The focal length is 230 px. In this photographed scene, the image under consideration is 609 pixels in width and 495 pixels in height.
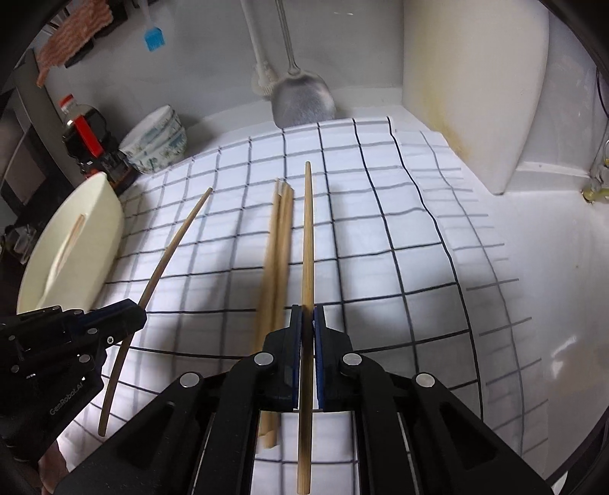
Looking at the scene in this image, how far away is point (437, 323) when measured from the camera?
0.15 metres

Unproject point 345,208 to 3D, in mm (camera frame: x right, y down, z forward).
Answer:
(38, -49, 218)

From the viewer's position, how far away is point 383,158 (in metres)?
0.25

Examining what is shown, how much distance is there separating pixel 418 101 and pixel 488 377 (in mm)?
395

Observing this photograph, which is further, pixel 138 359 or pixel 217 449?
pixel 138 359

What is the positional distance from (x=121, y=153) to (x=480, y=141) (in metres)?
0.59

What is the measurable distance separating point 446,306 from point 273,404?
0.14 meters

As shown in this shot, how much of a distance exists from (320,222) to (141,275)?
209 millimetres

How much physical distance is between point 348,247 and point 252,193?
0.13m

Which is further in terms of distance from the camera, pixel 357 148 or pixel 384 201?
pixel 357 148

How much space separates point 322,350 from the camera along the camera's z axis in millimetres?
85

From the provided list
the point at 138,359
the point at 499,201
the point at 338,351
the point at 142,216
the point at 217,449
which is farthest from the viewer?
the point at 142,216

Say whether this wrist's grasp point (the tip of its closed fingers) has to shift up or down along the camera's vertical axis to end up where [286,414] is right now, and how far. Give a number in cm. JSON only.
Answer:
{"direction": "down", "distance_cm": 6.7}

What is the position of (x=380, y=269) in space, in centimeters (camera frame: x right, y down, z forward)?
(5.9, 0.8, 17.8)

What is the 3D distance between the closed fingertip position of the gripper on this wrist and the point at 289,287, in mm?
59

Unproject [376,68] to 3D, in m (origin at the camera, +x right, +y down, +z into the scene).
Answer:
(0.126, -0.340, 0.299)

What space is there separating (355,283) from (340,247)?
3.6 centimetres

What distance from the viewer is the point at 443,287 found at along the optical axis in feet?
0.52

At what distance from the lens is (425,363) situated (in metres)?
0.13

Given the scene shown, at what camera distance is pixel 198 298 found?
0.629 ft

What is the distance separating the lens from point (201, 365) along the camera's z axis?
0.517 ft

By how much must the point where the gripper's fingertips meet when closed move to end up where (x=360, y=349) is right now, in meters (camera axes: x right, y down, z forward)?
(0.036, 0.025, 0.020)

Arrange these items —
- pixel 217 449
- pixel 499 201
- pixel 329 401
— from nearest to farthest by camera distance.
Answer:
1. pixel 217 449
2. pixel 329 401
3. pixel 499 201

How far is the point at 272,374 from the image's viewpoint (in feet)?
0.24

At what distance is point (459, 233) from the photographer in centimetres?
18.2

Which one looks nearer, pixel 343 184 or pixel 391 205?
pixel 391 205

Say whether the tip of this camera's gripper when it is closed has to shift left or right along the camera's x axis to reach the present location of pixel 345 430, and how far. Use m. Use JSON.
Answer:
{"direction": "right", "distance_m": 0.024}
